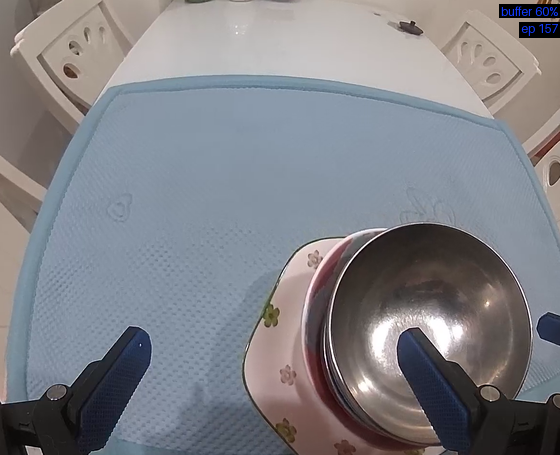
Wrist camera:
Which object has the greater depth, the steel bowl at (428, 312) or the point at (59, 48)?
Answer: the point at (59, 48)
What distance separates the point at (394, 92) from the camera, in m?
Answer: about 0.407 metres
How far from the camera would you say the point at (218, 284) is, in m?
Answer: about 0.221 metres
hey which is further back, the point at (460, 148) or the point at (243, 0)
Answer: the point at (243, 0)
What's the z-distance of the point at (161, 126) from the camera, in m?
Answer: about 0.307 metres
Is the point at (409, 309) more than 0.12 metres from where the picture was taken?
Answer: yes
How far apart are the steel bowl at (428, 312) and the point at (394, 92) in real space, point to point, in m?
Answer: about 0.373 metres
